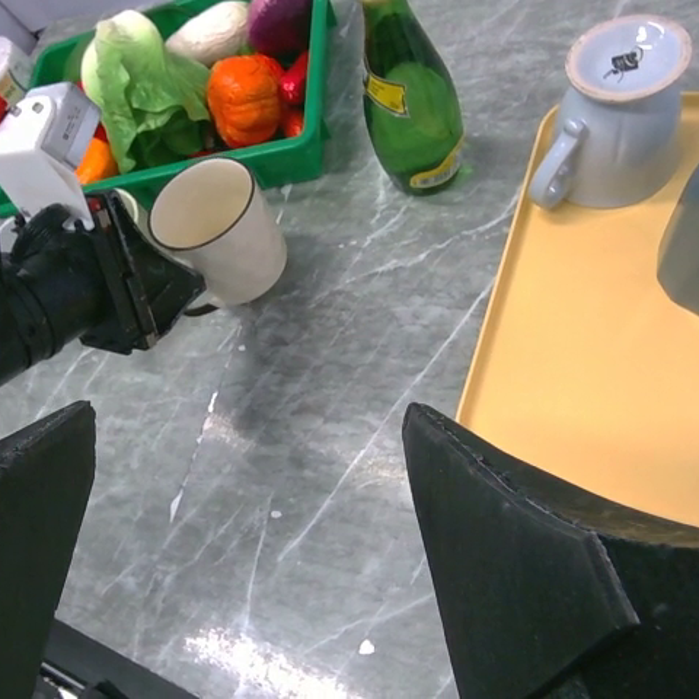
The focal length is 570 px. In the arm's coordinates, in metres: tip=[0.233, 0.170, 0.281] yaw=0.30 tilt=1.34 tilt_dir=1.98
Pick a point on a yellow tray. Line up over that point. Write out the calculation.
Yellow tray: at (596, 377)
Where the gripper would land: (434, 538)
Offset right in the picture ≈ 0.114 m
Offset up in the picture ≈ 0.095 m
Picture right, in the arm's axes = (cos(yaw), sin(yaw)) = (cos(0.30), sin(0.30)) = (0.955, 0.296)
Picture up, in the arm's axes = (-sin(yaw), cos(yaw)) = (-0.296, 0.955)
Move = offset right * picture right + offset up * picture up = 0.114 * (0.955, 0.296) + 0.095 * (-0.296, 0.955) = (0.081, 0.124) m
Target = tip + move = (0.233, 0.170) + (0.081, 0.124) = (0.314, 0.294) m
Length of the move = sqrt(0.081^2 + 0.124^2) = 0.148 m
Lined up before moving (within 0.02 m)? 0.148 >= 0.02, so no
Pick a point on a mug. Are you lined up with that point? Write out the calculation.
Mug: at (612, 156)
Where the gripper would land: (434, 538)
Offset right in the picture ≈ 0.149 m
Offset up in the picture ≈ 0.225 m
Picture right, in the arm's axes = (cos(yaw), sin(yaw)) = (cos(0.30), sin(0.30)) = (0.955, 0.296)
Picture up, in the arm's axes = (-sin(yaw), cos(yaw)) = (-0.296, 0.955)
Move = offset right * picture right + offset up * picture up = 0.149 * (0.955, 0.296) + 0.225 * (-0.296, 0.955) = (0.076, 0.259) m
Target = tip + move = (0.233, 0.170) + (0.076, 0.259) = (0.309, 0.429) m
Length of the move = sqrt(0.076^2 + 0.259^2) = 0.270 m
Lined up (within 0.02 m)? 0.270 >= 0.02, so no
